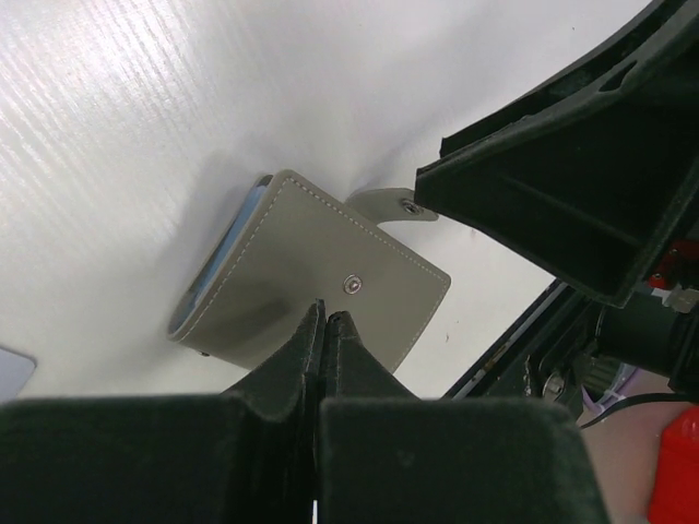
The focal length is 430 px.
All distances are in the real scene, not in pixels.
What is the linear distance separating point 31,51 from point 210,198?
0.068 metres

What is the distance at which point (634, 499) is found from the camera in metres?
0.543

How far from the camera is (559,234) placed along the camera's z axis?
0.141 metres

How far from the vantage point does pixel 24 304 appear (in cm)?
13.8

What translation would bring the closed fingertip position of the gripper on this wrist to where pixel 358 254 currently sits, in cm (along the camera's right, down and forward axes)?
(0.9, -2.4, 2.3)

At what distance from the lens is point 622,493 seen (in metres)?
0.511

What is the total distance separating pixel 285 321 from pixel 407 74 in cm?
13.3

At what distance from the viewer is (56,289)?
142 millimetres

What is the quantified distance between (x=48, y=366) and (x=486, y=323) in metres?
0.241

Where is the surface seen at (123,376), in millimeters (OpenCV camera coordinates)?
(-86, 41, 160)

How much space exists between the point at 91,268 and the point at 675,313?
1.261ft

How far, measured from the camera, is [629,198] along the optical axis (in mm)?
121

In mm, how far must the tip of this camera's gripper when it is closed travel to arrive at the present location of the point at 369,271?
36

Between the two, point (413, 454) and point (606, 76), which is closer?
point (413, 454)

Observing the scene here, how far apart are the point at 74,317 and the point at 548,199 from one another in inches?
6.41

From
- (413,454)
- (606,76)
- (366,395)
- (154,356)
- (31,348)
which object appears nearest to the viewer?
(413,454)

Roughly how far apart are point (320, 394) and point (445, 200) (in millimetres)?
101

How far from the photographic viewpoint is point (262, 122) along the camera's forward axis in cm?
17.2

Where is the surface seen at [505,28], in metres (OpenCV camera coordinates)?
(0.087, -0.136, 0.242)

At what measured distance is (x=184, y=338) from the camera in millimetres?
153

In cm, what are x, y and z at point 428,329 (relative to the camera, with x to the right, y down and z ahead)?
(4.5, 3.7, 25.4)

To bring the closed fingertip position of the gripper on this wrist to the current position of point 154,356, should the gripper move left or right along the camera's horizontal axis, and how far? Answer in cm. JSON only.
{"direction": "left", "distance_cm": 7.0}

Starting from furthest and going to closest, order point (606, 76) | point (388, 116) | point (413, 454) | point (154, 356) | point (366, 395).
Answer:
point (388, 116) > point (154, 356) > point (606, 76) > point (366, 395) > point (413, 454)

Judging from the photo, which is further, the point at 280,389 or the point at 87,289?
the point at 87,289

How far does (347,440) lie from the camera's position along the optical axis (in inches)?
1.26

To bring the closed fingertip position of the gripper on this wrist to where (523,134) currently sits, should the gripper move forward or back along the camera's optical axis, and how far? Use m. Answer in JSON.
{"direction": "back", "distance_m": 0.023}

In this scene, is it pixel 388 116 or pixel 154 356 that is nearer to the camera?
pixel 154 356
